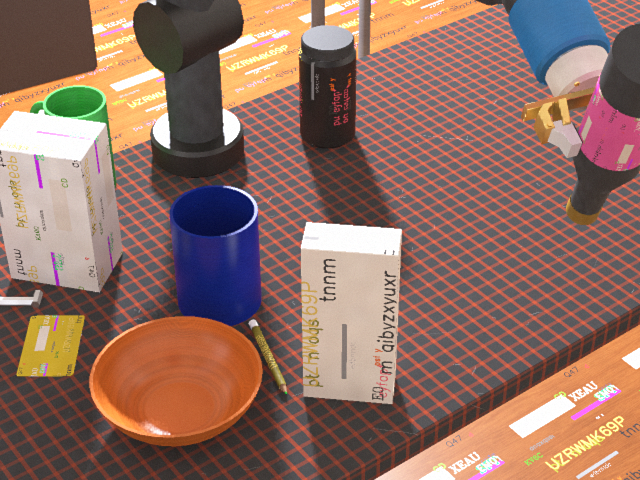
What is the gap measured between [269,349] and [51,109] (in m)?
0.39

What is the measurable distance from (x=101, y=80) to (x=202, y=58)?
167.4 cm

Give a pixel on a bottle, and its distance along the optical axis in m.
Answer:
(609, 131), 1.003 m

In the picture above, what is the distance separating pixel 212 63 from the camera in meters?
1.41

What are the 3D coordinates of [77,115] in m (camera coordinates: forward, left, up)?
(1.436, 0.272, 0.140)

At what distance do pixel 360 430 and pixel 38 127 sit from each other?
1.418 ft

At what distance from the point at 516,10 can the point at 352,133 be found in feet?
1.43

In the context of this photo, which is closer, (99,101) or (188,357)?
(188,357)

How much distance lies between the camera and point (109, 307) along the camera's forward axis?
129.3 cm

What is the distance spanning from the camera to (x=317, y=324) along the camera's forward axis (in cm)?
113.4

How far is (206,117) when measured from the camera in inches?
56.90

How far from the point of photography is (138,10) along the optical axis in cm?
137.7

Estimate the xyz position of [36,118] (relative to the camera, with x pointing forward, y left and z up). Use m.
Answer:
(1.267, 0.281, 0.120)

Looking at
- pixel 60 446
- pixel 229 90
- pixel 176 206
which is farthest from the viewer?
pixel 229 90

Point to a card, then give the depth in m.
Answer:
[51,346], 1.247 m

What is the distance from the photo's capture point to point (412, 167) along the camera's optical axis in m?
1.48

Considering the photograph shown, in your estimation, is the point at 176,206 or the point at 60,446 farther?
the point at 176,206

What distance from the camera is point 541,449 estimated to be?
209.9 centimetres

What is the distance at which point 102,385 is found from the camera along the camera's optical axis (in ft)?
3.81
